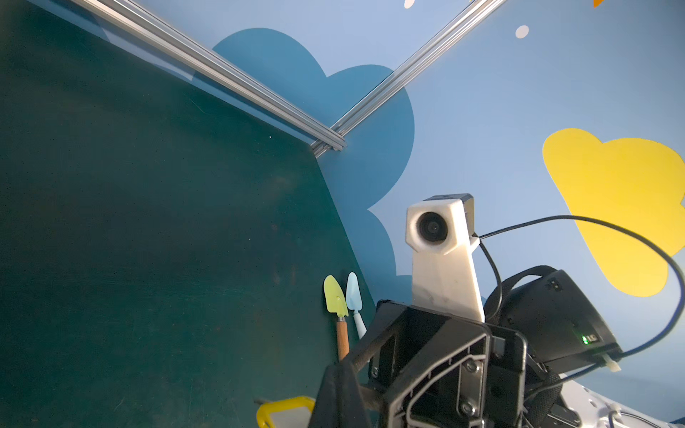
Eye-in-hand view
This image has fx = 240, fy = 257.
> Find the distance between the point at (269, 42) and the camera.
45.4 cm
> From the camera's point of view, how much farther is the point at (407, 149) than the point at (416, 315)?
50.6 cm
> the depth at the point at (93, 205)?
26.2 cm
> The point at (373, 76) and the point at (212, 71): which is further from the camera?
the point at (373, 76)
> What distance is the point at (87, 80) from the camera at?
30.9 cm
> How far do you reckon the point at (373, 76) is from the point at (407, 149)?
19.8 cm
